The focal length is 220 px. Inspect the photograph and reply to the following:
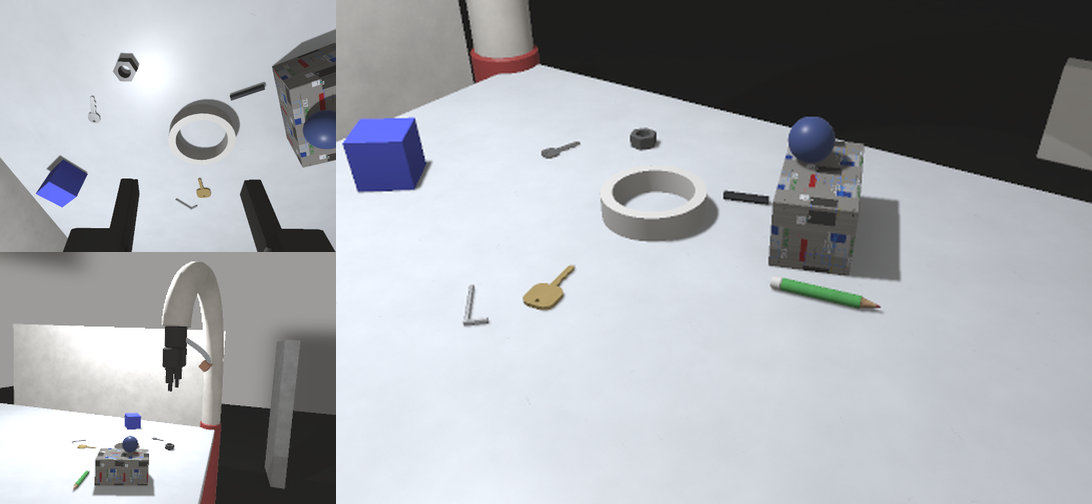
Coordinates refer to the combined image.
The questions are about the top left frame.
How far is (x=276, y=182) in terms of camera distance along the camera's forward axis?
39.1 cm

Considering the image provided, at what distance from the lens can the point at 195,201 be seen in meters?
0.445

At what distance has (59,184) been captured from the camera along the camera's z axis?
0.370 m

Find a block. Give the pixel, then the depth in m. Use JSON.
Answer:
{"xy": [62, 184], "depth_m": 0.375}

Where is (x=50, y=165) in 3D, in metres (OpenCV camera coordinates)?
(-0.223, 0.075, 0.416)

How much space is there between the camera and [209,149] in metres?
0.353

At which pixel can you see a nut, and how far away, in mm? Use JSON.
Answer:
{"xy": [121, 73], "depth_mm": 285}

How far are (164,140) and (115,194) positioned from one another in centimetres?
18.7

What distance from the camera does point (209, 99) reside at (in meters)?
0.304

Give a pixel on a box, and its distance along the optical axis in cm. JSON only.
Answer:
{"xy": [321, 90], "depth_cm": 21.6}

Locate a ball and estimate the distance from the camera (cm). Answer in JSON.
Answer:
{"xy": [327, 129], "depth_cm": 20.2}

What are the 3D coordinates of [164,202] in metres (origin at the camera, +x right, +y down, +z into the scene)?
(-0.006, 0.163, 0.457)

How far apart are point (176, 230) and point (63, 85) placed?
1.346 feet

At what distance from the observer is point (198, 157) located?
0.346 m

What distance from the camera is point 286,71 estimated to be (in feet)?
0.808

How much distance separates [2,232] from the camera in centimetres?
54.9

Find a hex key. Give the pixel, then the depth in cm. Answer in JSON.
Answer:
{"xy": [186, 205], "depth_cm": 45.2}
